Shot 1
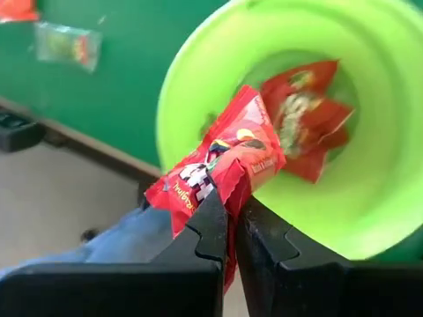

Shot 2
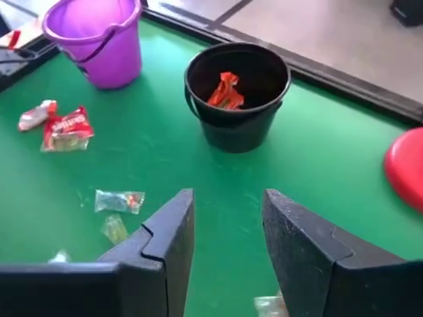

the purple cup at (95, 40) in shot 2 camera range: 434 millimetres
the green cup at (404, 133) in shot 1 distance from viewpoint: 169 millimetres
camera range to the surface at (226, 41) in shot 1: 172 millimetres
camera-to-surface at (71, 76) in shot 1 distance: 296 millimetres
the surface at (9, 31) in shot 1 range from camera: 301 millimetres
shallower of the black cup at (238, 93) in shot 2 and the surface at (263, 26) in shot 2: the black cup at (238, 93) in shot 2
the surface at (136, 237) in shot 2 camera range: 69 millimetres
